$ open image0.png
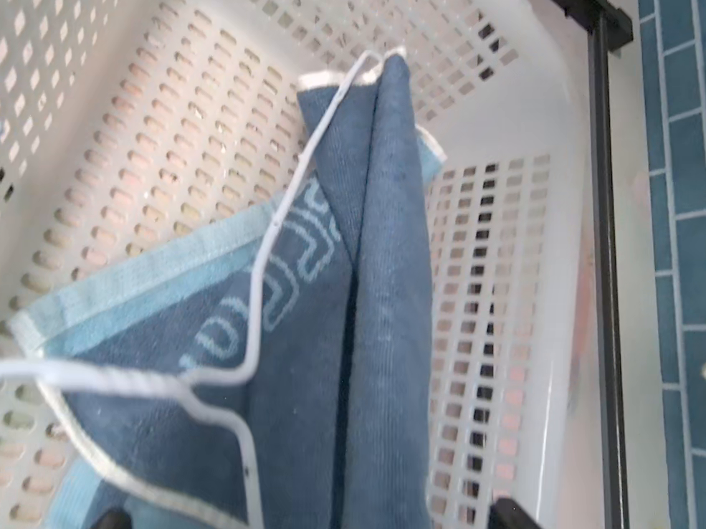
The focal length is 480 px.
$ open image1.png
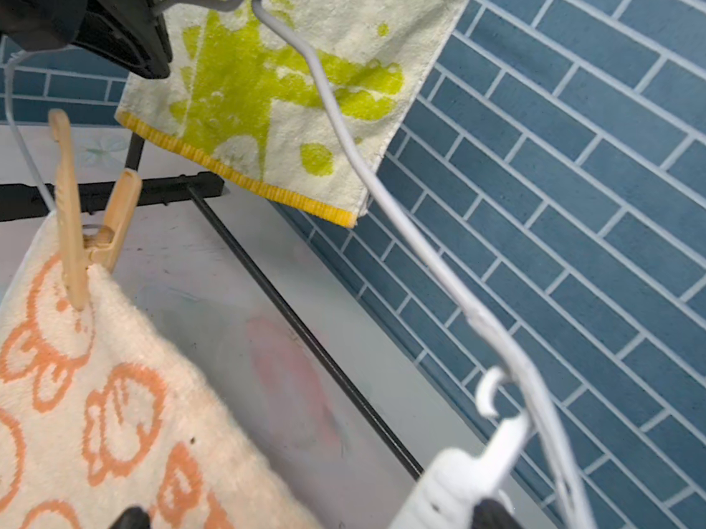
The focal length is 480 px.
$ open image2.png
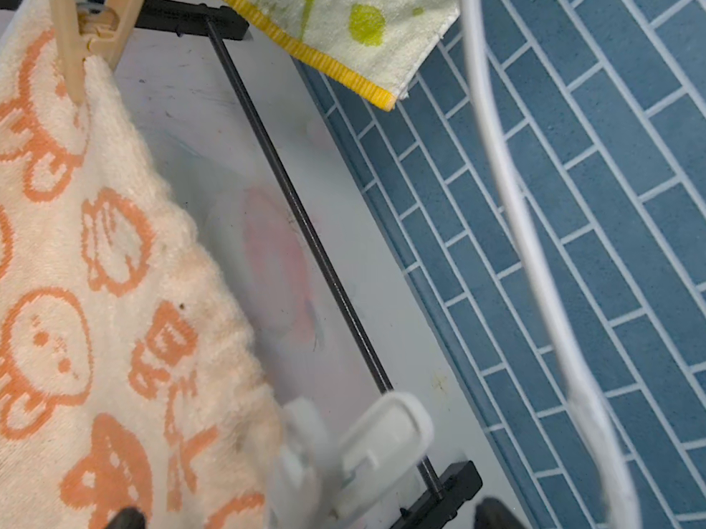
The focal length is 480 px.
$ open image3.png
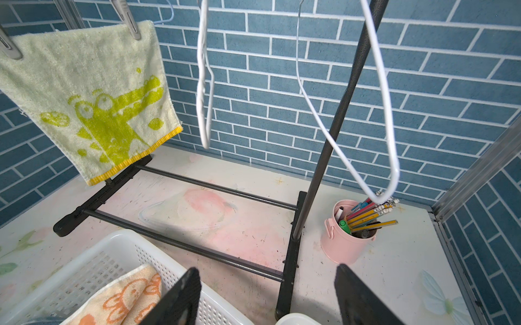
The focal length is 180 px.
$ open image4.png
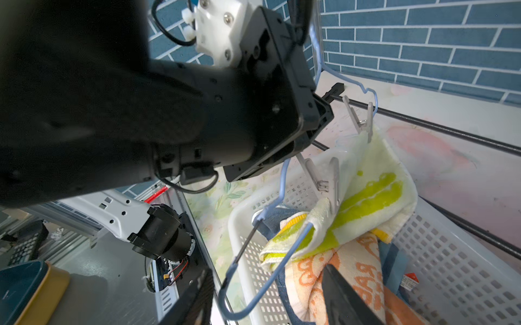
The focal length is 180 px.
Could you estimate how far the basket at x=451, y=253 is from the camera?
approx. 22.1cm
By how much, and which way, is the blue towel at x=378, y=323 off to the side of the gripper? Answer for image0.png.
right by 3.5cm
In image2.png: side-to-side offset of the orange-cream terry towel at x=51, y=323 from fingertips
left by 11.1cm
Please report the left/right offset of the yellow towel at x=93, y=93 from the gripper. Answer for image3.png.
left by 32.7cm
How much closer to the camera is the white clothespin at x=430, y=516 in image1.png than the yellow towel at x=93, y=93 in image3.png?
25.0cm
